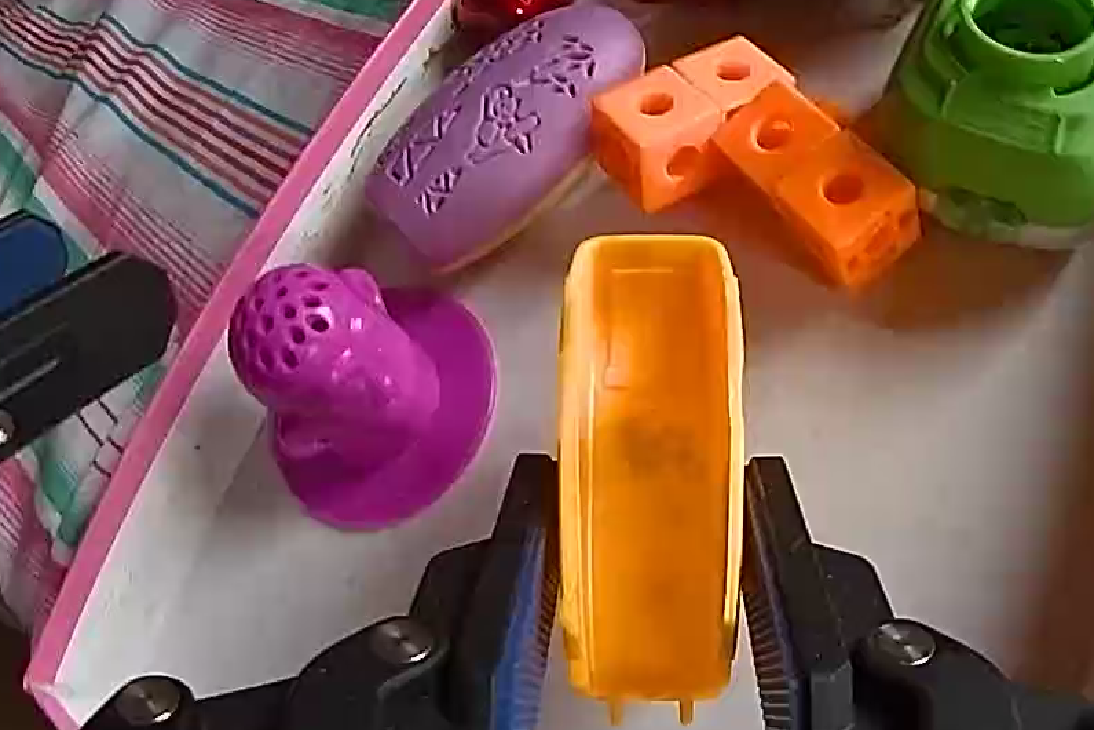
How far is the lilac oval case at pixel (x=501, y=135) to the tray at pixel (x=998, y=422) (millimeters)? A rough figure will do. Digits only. 114
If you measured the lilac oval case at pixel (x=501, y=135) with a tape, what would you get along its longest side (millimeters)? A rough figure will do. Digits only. 69
